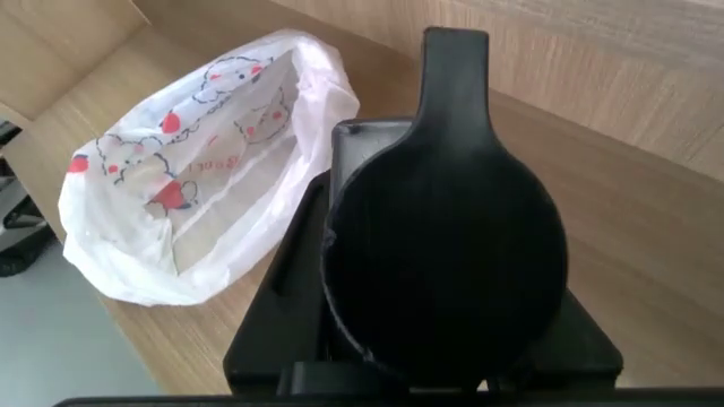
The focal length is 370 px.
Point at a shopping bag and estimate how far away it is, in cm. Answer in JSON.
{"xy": [194, 170], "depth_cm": 45.3}
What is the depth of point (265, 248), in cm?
35.3
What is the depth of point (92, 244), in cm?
36.4
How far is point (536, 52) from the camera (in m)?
0.359
